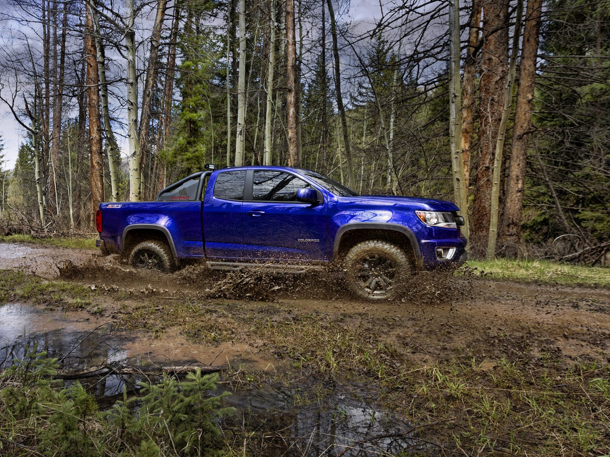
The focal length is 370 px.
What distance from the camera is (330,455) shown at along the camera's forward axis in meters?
2.00

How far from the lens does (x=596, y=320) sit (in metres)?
4.48

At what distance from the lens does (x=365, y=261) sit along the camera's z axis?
5144 mm

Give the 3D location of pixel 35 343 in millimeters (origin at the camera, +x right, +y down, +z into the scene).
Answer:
(-2500, 1064, 3337)

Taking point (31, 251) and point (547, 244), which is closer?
point (31, 251)

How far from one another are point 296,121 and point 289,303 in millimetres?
8261

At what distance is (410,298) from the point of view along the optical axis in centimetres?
500

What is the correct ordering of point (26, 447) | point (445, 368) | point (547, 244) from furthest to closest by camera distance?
1. point (547, 244)
2. point (445, 368)
3. point (26, 447)

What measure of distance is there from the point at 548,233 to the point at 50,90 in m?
21.1

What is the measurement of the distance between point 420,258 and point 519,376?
212cm

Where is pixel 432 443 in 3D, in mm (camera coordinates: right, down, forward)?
(712, 1205, 2114)

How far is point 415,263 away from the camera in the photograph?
497 centimetres

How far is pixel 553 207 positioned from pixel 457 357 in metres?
10.5

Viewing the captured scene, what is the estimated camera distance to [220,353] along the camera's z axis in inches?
130

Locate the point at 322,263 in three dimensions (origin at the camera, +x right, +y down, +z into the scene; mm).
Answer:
(242, 495, 5251)

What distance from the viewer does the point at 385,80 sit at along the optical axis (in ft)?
59.6

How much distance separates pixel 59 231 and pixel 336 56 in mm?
12410

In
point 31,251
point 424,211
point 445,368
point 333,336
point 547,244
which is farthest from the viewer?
point 547,244

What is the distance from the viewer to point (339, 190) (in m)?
5.58

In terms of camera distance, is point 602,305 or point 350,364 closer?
point 350,364

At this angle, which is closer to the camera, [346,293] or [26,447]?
[26,447]

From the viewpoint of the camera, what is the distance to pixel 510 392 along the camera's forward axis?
2.66 meters

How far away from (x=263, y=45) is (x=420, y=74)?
878cm
